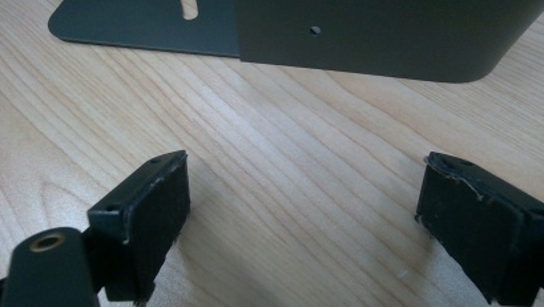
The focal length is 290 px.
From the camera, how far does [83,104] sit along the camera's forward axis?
0.405 ft

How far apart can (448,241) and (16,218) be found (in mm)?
137

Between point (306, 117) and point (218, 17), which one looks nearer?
point (306, 117)

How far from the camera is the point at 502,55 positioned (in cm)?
12.1

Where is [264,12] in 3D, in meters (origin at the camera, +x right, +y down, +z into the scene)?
(-0.003, -0.054, 0.111)

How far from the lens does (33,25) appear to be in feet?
0.484

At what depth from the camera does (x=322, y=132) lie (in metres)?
0.115

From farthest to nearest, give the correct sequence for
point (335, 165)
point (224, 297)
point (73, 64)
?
point (73, 64) > point (335, 165) > point (224, 297)

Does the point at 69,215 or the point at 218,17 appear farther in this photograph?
the point at 218,17

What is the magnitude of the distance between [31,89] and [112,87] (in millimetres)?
36

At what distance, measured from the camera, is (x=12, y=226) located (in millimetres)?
99

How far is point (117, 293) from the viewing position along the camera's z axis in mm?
63

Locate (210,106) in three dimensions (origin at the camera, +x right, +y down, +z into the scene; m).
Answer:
(-0.026, -0.020, 0.122)

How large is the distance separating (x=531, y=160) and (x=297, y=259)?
0.097m

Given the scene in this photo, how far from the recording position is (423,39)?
4.43 inches

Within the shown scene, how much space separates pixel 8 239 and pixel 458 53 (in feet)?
0.588

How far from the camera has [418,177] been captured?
0.106m

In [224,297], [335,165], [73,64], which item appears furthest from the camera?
[73,64]

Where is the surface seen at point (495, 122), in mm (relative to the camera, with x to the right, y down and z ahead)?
(91, -13, 116)

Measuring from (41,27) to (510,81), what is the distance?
0.225 m

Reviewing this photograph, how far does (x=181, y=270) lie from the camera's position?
0.092 meters

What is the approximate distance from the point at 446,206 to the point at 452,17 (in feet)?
0.241
